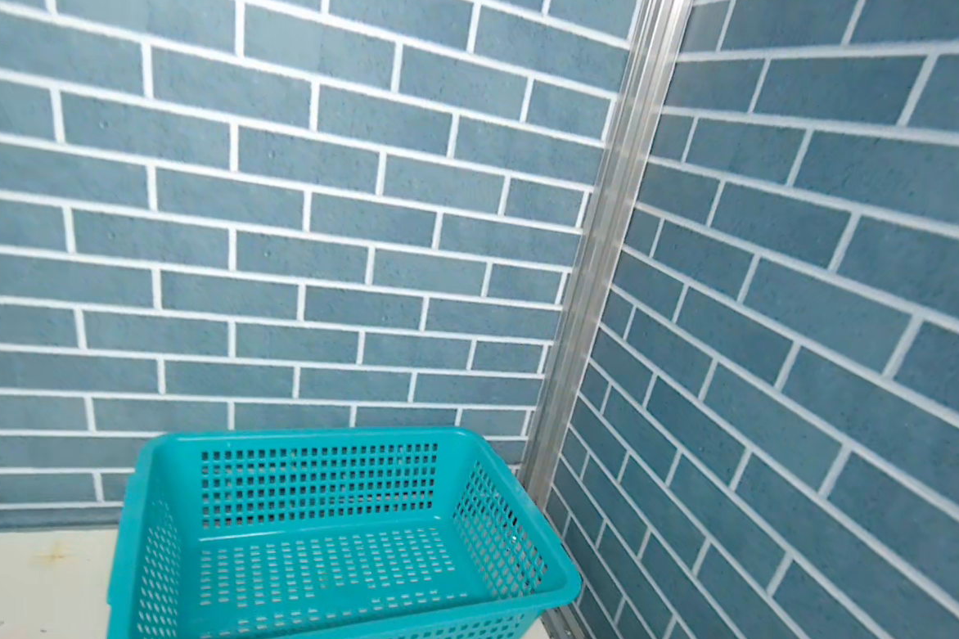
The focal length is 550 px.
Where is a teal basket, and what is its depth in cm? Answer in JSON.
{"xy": [328, 560], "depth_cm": 57.7}
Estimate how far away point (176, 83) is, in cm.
43.4
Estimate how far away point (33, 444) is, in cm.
53.3
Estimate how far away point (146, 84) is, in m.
0.430
